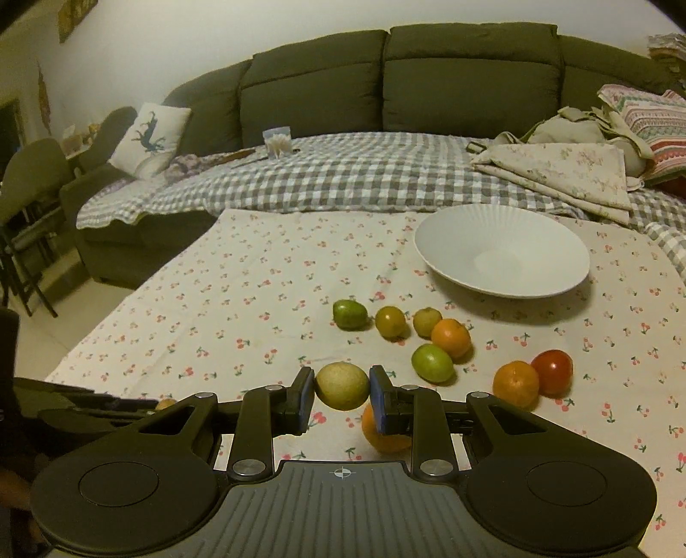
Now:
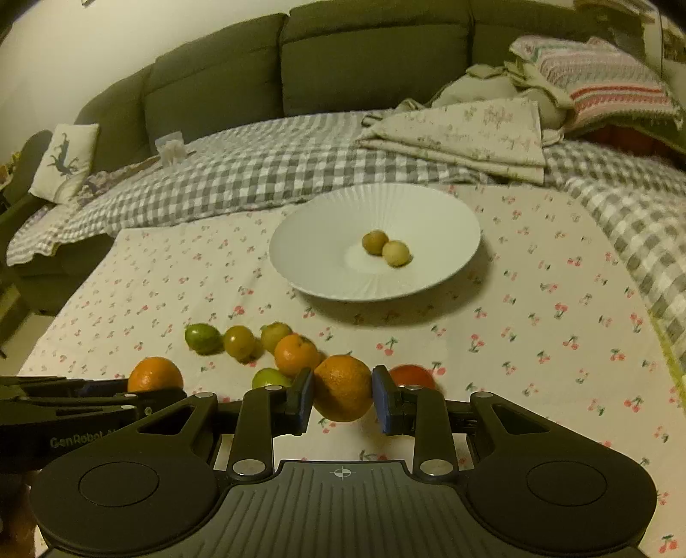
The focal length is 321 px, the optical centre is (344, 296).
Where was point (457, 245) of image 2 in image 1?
[571, 265]
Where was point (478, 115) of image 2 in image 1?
[573, 155]
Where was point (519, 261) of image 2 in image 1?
[613, 286]
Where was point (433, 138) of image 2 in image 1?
[540, 172]
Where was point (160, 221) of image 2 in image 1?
[272, 207]
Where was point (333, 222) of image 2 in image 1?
[462, 232]
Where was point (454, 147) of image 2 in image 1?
[557, 183]
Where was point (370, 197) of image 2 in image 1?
[497, 216]
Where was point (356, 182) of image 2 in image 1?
[474, 201]
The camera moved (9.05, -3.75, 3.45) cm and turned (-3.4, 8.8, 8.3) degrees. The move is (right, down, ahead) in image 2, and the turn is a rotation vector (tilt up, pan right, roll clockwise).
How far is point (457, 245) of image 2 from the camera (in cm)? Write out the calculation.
In image 1: (571, 265)
Lens distortion: too large to triangulate
Depth ≈ 28.9 cm
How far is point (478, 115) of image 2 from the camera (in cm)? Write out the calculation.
In image 1: (573, 155)
Lens distortion: too large to triangulate
Depth ≈ 48.9 cm
